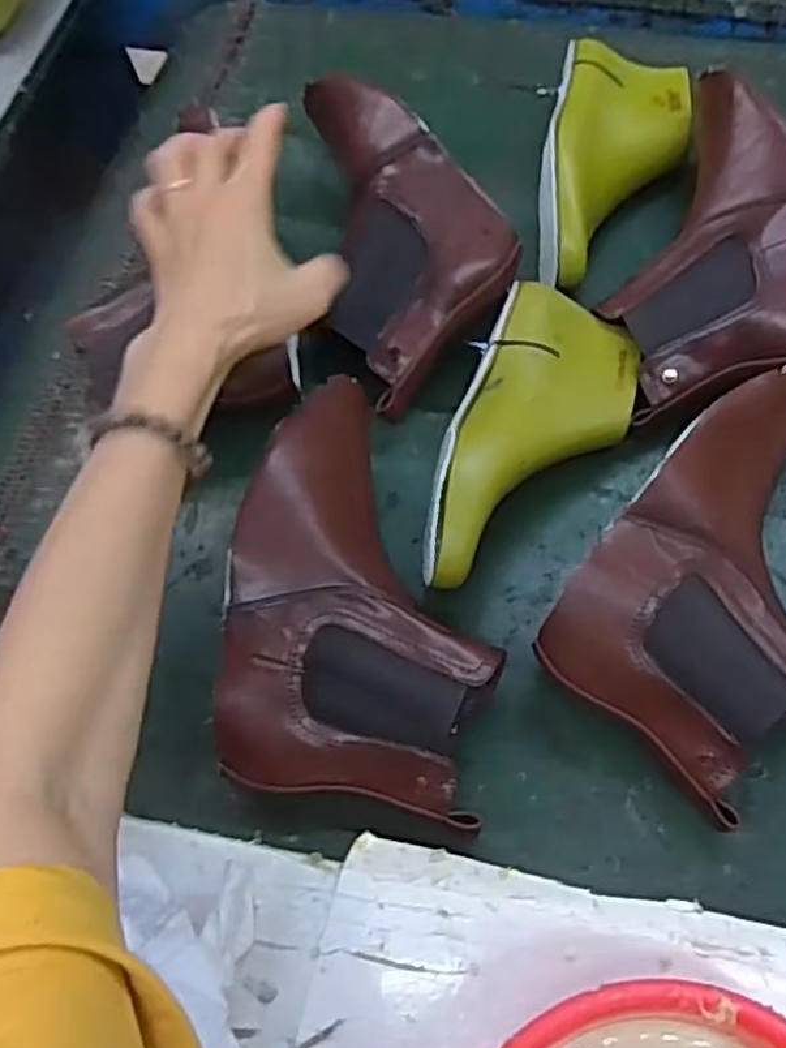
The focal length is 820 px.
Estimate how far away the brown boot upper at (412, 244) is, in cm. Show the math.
Opposite edges: (360, 80), (395, 417)
True size ≈ 24.4 cm
Size in the image = √((395 − 360)² + (417 − 80)²) = 339 px
Distance from the camera = focal length × true size ÷ size in the image = 820 × 24.4 ÷ 339 = 59.0 cm
